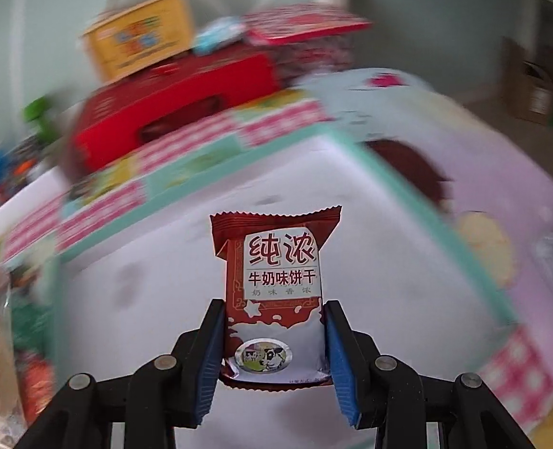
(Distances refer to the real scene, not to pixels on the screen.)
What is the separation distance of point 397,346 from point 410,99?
0.296 meters

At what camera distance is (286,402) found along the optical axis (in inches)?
5.91

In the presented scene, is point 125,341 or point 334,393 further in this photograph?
point 125,341

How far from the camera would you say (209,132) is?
0.326 m

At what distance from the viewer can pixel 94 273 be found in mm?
242

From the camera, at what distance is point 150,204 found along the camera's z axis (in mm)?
247

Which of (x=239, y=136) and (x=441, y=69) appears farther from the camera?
(x=441, y=69)

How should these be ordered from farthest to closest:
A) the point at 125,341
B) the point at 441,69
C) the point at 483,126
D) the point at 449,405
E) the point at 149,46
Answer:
the point at 441,69, the point at 149,46, the point at 483,126, the point at 125,341, the point at 449,405

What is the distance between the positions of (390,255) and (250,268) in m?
0.120

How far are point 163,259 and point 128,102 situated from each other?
31.1 cm

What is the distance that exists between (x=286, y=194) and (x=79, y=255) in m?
0.208

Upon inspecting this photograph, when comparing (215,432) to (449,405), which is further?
(215,432)

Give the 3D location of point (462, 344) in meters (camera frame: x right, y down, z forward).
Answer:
(0.115, 0.073, 0.144)

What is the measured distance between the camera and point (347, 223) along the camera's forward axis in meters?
0.221

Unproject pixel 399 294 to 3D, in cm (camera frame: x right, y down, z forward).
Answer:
(8.0, 4.5, 17.6)

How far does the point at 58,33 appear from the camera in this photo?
1.326ft

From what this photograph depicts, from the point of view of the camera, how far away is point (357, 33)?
2.232ft

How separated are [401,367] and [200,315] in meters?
0.157

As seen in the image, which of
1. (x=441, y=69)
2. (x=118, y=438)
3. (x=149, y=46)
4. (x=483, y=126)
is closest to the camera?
(x=118, y=438)

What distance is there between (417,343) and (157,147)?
1.104 feet

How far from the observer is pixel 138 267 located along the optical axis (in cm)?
23.7

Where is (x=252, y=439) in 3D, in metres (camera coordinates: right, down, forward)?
(-0.014, 0.126, 0.139)

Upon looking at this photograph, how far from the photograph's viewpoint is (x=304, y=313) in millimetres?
107
